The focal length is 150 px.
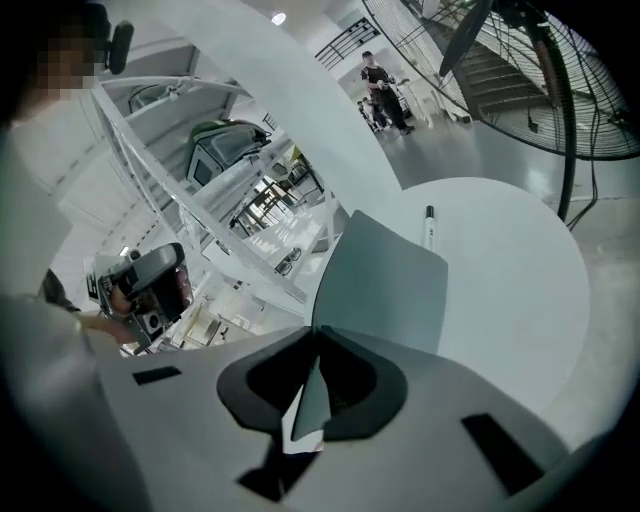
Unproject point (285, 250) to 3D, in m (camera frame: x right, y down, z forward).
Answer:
(-0.172, -0.006, 0.731)

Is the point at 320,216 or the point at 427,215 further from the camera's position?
the point at 320,216

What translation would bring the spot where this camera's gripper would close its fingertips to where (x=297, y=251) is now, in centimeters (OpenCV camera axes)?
(-9.2, -5.4, 53.8)

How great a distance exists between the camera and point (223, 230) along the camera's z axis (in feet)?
1.211

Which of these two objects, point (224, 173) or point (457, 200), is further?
point (224, 173)

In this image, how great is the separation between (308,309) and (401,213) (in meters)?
0.297

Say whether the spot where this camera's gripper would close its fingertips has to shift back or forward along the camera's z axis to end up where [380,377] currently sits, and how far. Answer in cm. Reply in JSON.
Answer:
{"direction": "back", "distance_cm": 5.9}

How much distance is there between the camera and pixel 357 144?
46.9cm

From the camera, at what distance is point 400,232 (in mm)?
277

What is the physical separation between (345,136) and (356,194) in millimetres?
234

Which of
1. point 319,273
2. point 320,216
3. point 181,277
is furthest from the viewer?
point 320,216

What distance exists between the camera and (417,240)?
23.9cm

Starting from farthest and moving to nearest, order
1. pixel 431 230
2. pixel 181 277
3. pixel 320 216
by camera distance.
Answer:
1. pixel 320 216
2. pixel 431 230
3. pixel 181 277

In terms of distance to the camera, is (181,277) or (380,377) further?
(181,277)

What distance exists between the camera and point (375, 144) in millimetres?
543

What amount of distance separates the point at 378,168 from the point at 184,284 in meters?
0.691

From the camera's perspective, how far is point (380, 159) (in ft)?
1.854

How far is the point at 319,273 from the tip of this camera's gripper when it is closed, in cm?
27.4

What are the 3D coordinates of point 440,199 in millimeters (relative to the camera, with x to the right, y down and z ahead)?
(252, -110, 258)

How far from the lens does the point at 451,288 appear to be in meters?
0.152

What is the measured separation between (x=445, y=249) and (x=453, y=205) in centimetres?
11.1

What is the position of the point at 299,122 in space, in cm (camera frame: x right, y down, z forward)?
(-7.6, -47.0, 44.7)

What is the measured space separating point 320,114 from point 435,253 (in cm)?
55.4

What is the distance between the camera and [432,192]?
0.934ft

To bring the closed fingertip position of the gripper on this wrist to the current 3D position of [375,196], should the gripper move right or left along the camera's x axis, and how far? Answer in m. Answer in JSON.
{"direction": "right", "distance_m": 0.235}

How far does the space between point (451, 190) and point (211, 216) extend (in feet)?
1.914

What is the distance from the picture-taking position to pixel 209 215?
34.2cm
